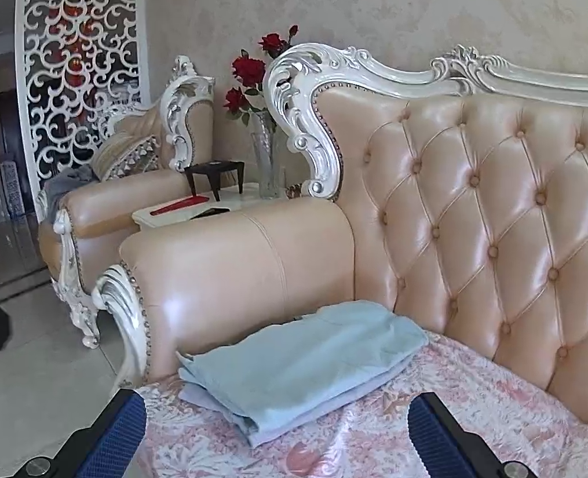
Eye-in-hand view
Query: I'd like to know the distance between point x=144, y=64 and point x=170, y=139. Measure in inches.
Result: Approximately 49 in
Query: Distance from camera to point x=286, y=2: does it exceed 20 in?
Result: Yes
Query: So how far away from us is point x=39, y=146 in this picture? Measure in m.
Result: Approximately 1.77 m
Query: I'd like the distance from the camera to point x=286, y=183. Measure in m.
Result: Approximately 1.20 m
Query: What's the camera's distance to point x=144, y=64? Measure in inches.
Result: Approximately 83 in
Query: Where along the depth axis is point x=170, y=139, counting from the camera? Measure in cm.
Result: Approximately 133 cm
